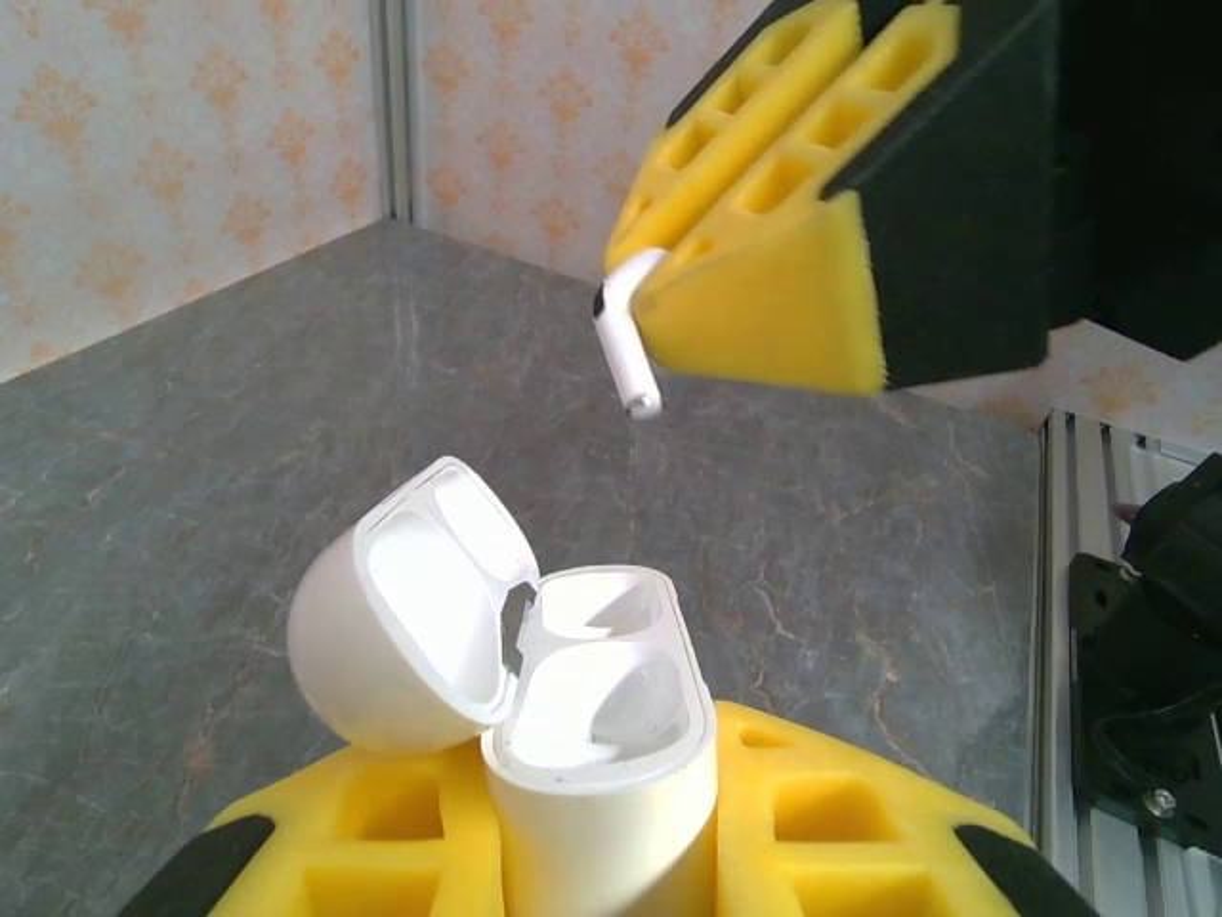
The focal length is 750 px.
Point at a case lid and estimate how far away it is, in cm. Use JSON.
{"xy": [396, 654], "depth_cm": 5.6}
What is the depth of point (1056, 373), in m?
0.670
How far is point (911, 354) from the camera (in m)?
0.116
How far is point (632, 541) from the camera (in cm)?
48.6
